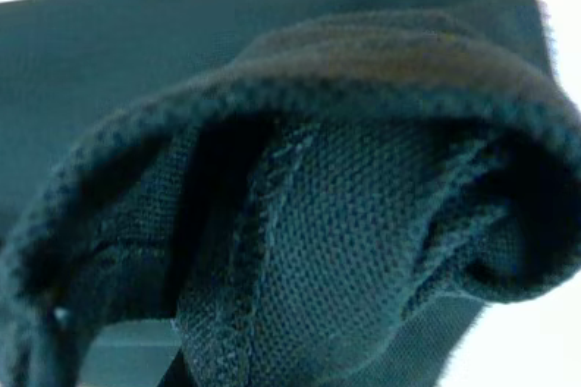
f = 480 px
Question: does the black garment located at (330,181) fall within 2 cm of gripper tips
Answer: nope

